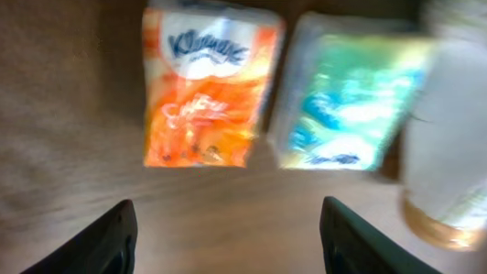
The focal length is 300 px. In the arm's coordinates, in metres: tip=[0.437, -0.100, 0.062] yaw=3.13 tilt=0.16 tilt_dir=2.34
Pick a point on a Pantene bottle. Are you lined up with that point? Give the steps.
Pantene bottle: at (462, 153)
Where the gripper would land: (217, 133)
Offset right in the picture ≈ 0.112 m
Offset up in the picture ≈ -0.011 m
Picture right, in the arm's axes = (cos(yaw), sin(yaw)) = (cos(3.13), sin(3.13)) = (-1.000, 0.012)
Picture up, in the arm's axes = (-sin(yaw), cos(yaw)) = (-0.012, -1.000)
Move = offset right × picture right + offset up × picture up = 0.112 × (-1.000, 0.012) + (-0.011) × (-0.012, -1.000) = (-0.112, 0.012) m
New position = tip + move = (0.437, -0.100) + (-0.112, 0.012) = (0.325, -0.088) m
Distance to move = √((-0.112)² + 0.012²) = 0.113 m
Lined up (within 0.02 m)? 0.113 ≥ 0.02, so no
